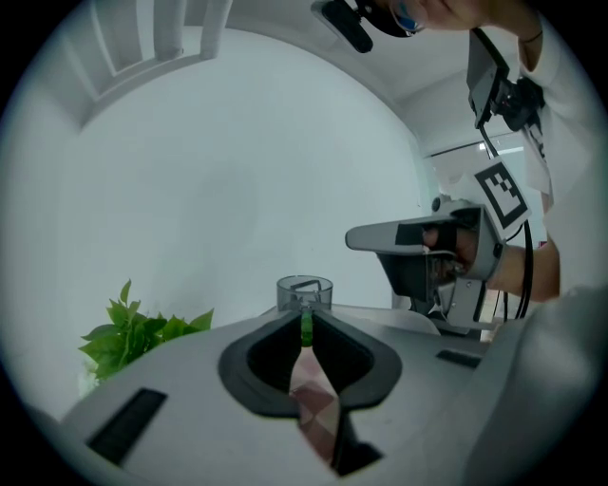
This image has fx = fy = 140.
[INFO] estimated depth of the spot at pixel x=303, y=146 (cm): 52.0
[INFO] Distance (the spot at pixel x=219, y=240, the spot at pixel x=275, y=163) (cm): 31.8
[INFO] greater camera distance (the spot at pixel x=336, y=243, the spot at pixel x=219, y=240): spot at pixel x=336, y=243
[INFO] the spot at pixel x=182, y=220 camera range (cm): 32.8
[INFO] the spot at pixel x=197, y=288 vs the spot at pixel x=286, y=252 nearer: spot at pixel x=197, y=288
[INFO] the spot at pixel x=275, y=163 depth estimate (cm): 46.4
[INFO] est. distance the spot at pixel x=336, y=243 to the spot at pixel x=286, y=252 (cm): 22.3
